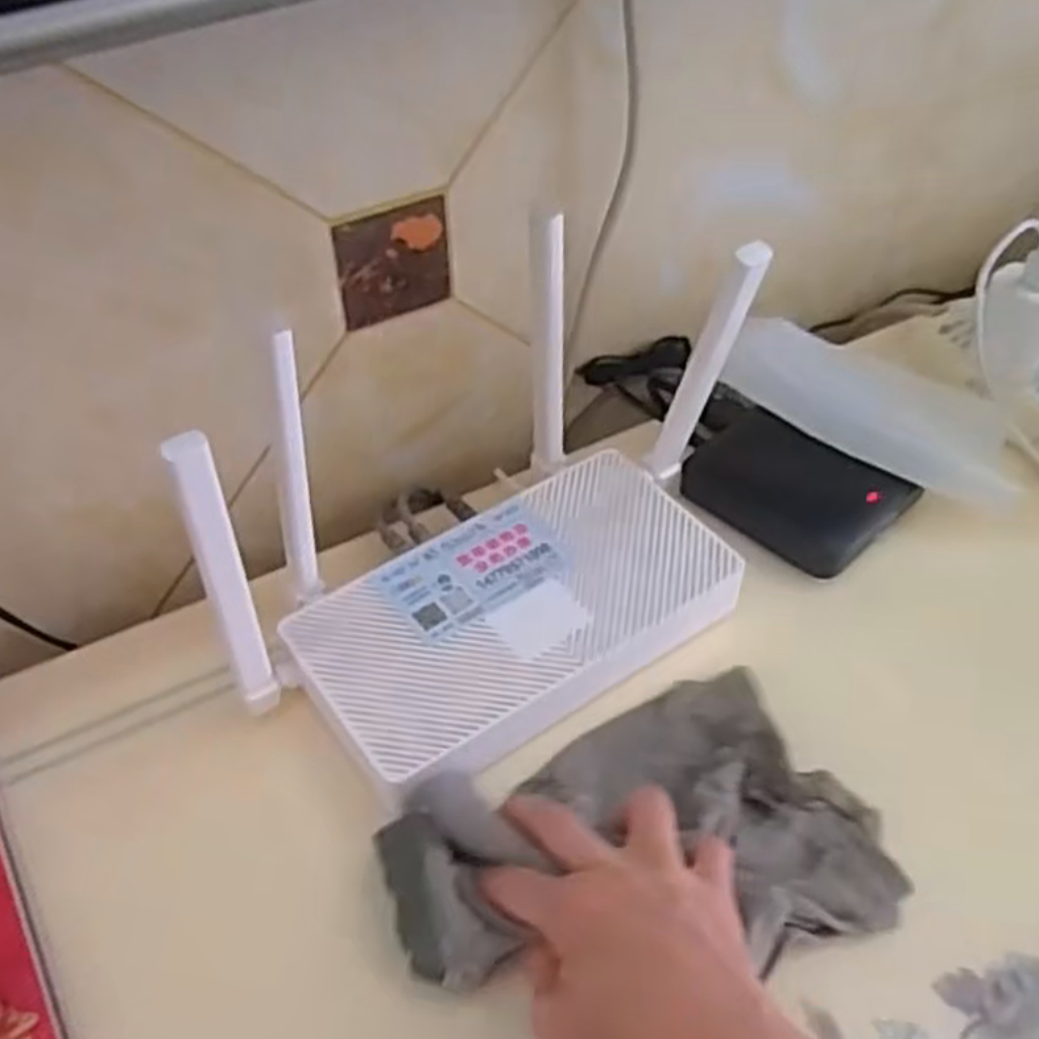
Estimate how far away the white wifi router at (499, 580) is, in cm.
45.9
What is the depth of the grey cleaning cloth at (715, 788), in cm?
43.6
